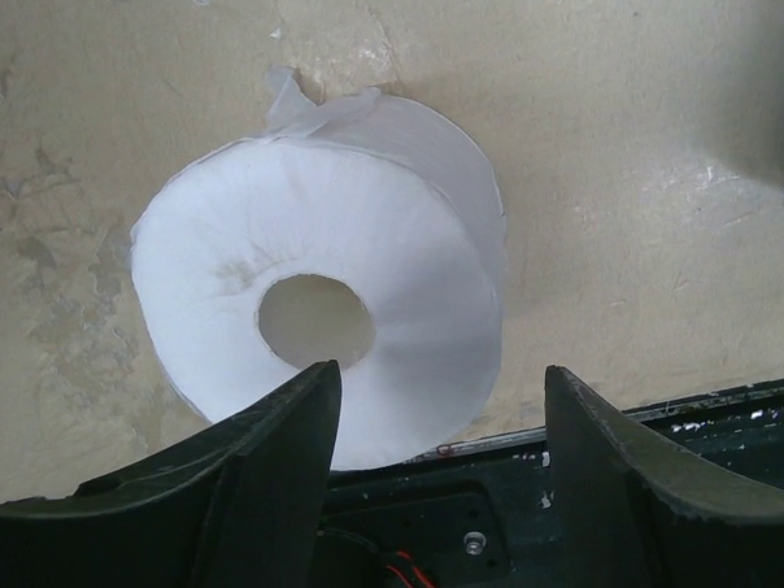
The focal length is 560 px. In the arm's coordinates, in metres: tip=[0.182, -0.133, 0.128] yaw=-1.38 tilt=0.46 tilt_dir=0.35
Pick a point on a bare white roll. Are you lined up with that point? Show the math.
Bare white roll: pixel (353, 197)
Where the gripper would land: (449, 338)
Error right in the picture ≈ -0.025 m
Error up in the picture ≈ 0.043 m
Picture right, in the arm's axes = (cos(yaw), sin(yaw)) = (cos(-1.38), sin(-1.38)) = (0.190, -0.982)
Picture up, in the arm's axes = (-sin(yaw), cos(yaw)) = (0.982, 0.190)
Move = error right * picture right + error up * picture up = -0.025 * (0.190, -0.982) + 0.043 * (0.982, 0.190) = (0.037, 0.033) m
Goal = tip + move = (0.182, -0.133) + (0.037, 0.033) = (0.219, -0.100) m
Distance to move = sqrt(0.037^2 + 0.033^2) = 0.050 m
Lined up (within 0.02 m)? 0.050 >= 0.02, so no
